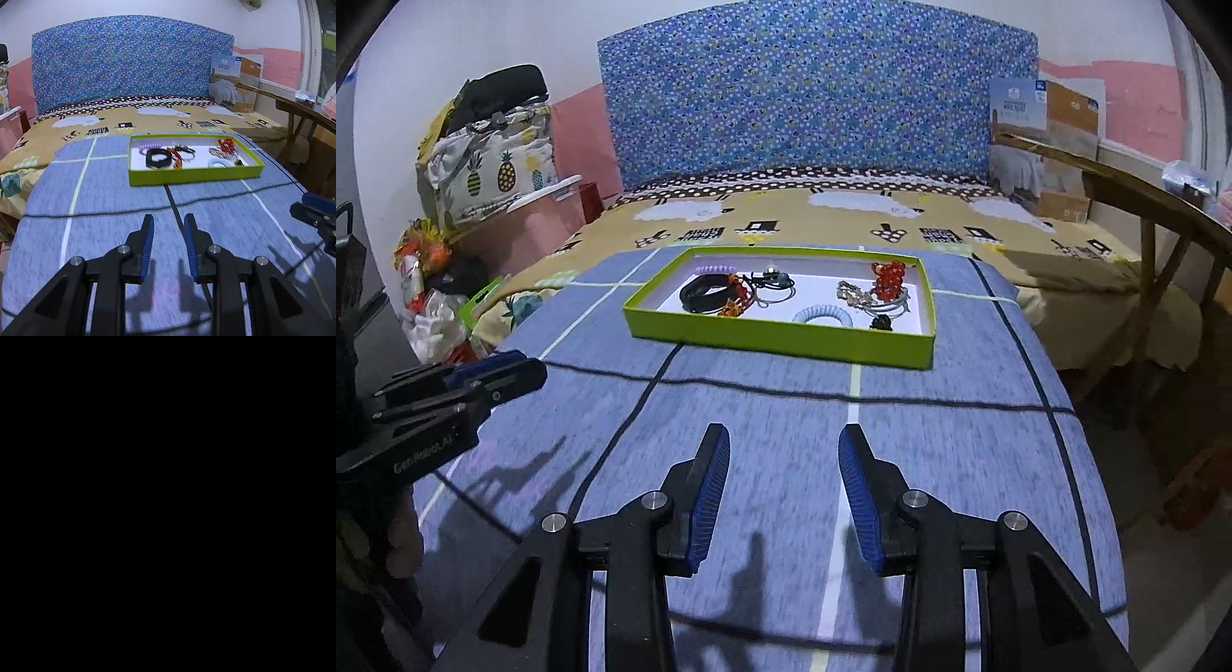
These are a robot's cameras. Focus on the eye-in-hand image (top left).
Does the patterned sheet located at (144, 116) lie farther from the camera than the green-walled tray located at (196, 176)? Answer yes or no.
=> yes
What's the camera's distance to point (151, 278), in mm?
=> 135
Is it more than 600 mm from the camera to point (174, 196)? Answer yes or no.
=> no
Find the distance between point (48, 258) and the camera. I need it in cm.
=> 13
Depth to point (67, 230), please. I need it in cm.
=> 17
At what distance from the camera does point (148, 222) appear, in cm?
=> 10
